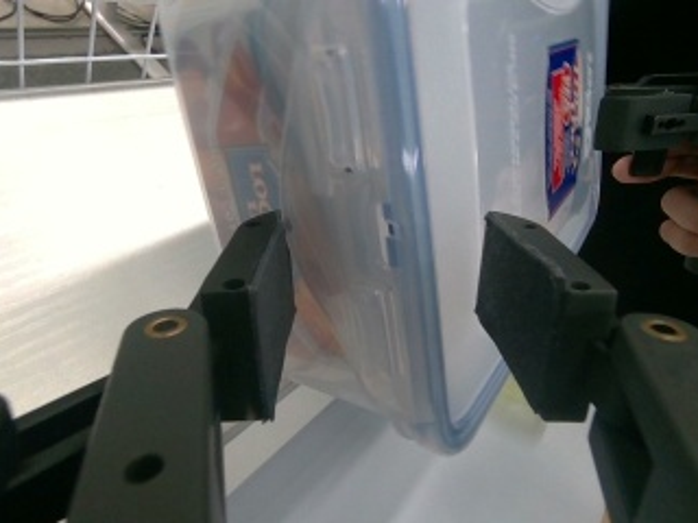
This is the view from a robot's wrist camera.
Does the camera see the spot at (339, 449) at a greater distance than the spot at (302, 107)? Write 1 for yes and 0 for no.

1

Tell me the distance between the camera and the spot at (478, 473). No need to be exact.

0.40 metres

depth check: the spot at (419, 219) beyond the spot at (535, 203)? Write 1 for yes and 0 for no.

0

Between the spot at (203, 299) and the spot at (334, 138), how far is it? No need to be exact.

0.05 metres

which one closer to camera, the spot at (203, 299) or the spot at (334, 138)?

the spot at (203, 299)

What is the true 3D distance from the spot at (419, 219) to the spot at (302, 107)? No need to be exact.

0.04 metres

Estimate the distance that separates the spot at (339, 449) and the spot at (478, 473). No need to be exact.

0.13 metres

